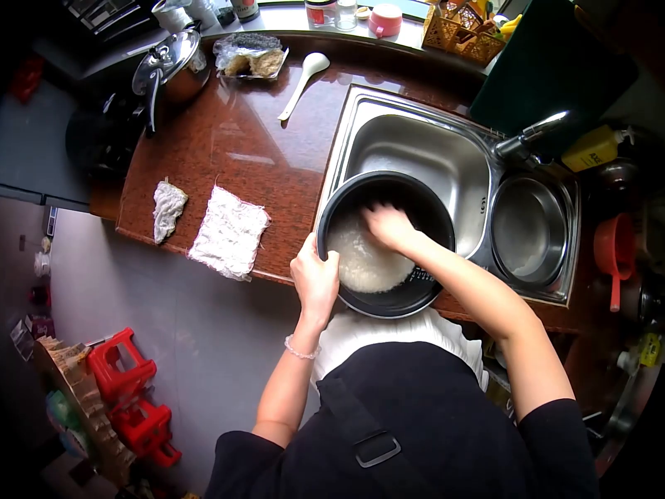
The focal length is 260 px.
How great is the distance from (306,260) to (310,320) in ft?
0.262

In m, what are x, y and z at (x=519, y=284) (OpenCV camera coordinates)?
(0.497, 0.094, 0.548)

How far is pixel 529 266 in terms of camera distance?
61.8 cm

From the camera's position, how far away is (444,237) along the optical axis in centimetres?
40.8

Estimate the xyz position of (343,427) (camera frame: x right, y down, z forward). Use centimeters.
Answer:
(0.6, 15.7, 18.7)

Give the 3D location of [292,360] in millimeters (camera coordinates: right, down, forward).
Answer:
(-58, 153, 329)

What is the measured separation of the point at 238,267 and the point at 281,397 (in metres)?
0.311

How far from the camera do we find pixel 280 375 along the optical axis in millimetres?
330

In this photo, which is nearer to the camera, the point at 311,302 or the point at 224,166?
the point at 311,302

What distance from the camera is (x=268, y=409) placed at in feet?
1.027

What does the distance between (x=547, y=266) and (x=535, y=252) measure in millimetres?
81

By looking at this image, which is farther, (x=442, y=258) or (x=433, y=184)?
(x=433, y=184)

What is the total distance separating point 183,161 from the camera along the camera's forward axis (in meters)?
0.562

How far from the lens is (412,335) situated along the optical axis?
38.0 cm

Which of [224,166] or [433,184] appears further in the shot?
[433,184]

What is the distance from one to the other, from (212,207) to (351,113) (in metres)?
0.394

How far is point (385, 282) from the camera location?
0.503 meters

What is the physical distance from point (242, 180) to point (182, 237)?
20.5cm

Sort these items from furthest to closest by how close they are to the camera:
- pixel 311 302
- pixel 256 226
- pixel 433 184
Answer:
pixel 433 184 > pixel 256 226 > pixel 311 302

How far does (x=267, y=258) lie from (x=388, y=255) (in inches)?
10.20

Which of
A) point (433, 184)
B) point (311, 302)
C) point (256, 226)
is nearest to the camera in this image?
point (311, 302)

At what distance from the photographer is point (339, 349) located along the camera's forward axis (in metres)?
0.396

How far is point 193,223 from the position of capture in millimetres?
555
